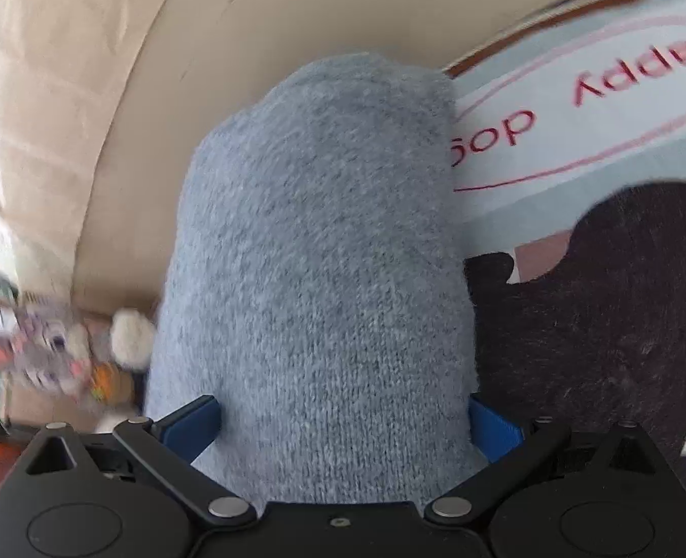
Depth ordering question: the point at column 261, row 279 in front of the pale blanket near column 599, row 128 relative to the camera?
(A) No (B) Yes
(B)

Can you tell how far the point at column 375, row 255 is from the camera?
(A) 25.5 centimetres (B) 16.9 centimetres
(B)

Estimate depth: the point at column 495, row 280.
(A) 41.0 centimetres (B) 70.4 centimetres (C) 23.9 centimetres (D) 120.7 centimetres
(C)

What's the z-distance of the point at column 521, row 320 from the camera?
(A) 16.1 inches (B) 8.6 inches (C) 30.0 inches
(B)

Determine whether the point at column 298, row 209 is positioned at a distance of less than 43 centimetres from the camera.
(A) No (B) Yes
(B)

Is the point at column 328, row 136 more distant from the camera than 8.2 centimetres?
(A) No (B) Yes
(B)

